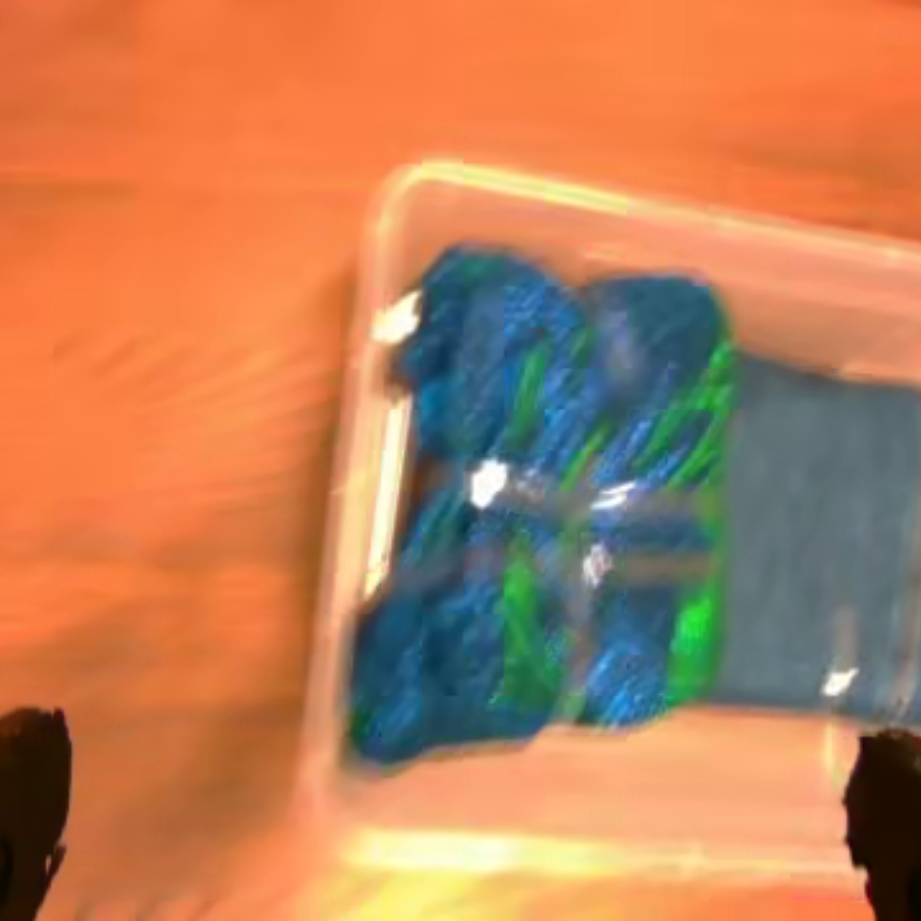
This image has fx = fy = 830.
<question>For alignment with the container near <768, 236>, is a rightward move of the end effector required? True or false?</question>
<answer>True</answer>
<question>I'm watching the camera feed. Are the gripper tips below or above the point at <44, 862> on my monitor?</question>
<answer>Above</answer>
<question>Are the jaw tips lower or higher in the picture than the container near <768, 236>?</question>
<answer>Lower</answer>
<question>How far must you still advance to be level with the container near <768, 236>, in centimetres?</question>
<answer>30.8</answer>
